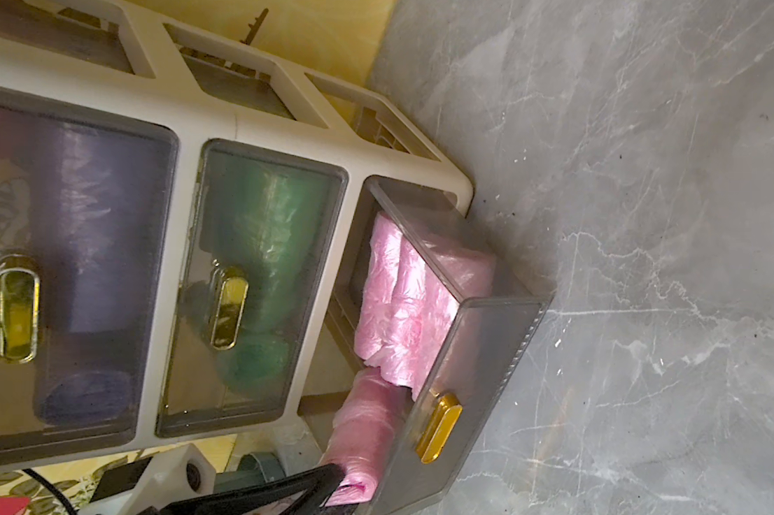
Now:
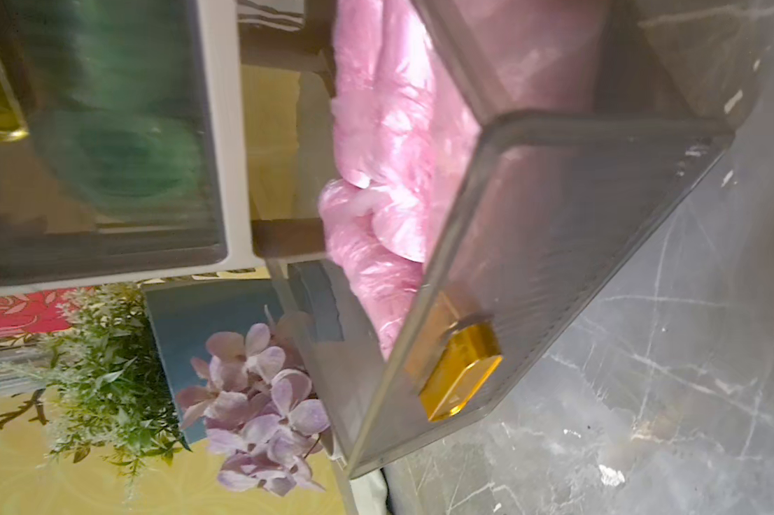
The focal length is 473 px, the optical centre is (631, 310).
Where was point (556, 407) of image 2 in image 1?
[485, 505]
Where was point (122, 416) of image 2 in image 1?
out of view
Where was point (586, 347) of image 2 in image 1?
[501, 462]
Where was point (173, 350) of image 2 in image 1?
out of view
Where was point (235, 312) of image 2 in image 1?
hidden
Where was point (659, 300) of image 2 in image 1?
[535, 428]
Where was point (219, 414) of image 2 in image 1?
out of view
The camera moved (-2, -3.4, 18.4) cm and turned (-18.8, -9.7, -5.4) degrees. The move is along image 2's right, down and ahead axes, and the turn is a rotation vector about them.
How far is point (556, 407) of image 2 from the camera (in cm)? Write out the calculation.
Same point in image 1: (485, 505)
Lens distortion: small, but non-square pixels can throw off triangulation
Estimated depth ≈ 20.7 cm
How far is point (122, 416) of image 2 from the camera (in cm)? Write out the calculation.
Same point in image 1: out of view, so can't triangulate
Estimated depth ≈ 35.7 cm
